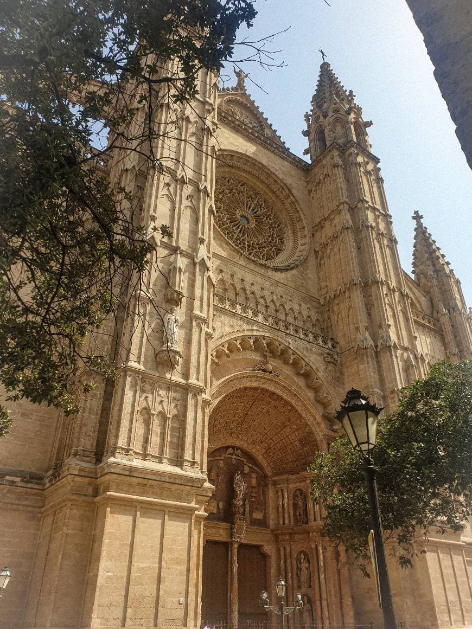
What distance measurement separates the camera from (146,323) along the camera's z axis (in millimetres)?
12281

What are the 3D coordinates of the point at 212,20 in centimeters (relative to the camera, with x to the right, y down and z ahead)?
(-28, -345, 565)

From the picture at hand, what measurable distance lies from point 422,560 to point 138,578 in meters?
8.83

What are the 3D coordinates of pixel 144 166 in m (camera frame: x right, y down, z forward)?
(-2.86, -4.61, 14.99)

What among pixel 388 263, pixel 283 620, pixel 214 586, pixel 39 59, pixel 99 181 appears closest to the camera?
pixel 39 59

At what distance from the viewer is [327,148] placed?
24.2 meters

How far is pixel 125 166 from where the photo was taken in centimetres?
1500

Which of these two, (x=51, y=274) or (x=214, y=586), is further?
(x=214, y=586)

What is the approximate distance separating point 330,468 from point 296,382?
14.9ft

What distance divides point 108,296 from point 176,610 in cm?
649

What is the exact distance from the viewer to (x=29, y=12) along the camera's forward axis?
487cm

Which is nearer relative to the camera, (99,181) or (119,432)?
(99,181)

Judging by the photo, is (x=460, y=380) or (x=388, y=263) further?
(x=388, y=263)

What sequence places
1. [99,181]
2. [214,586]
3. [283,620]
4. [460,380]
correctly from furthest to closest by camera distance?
[214,586]
[460,380]
[283,620]
[99,181]

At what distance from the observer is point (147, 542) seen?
968cm

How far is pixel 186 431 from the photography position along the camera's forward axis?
448 inches

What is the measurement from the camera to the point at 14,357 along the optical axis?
19.3 ft

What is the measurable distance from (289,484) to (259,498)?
1168 mm

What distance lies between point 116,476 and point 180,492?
1584 millimetres

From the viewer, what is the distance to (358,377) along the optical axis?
58.0ft

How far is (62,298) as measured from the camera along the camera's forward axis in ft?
21.4

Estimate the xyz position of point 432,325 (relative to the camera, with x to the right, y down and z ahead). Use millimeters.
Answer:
(9738, 524, 23828)

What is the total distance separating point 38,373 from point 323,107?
25586mm
